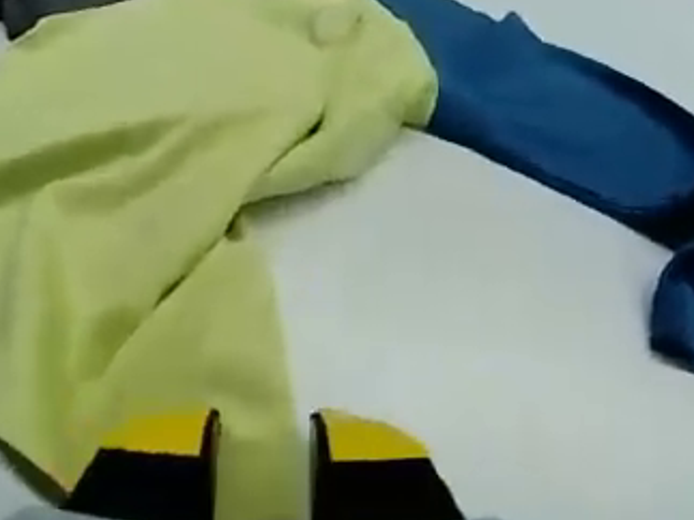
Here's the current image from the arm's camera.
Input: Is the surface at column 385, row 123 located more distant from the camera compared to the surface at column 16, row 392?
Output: yes
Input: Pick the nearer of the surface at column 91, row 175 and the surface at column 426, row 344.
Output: the surface at column 426, row 344
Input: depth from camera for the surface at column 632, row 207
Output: about 18.1 cm
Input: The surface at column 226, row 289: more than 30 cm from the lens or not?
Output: no
